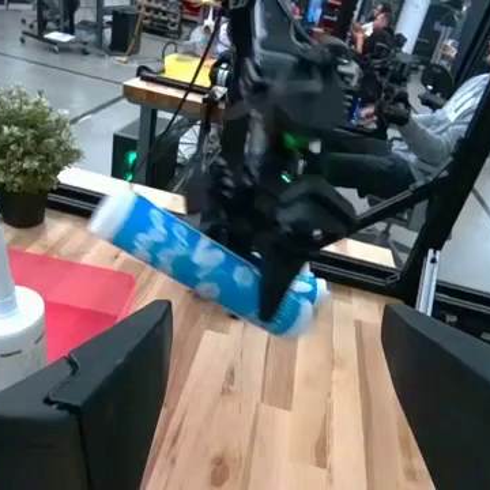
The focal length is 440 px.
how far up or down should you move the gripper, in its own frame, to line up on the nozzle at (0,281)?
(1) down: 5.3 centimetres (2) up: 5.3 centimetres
(1) down: 5.3 centimetres
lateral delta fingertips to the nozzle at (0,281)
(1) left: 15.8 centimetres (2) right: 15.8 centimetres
(1) left: 15.8 centimetres
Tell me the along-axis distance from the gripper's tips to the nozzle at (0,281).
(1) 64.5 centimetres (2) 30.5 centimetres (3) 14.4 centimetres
(3) 14.4 centimetres
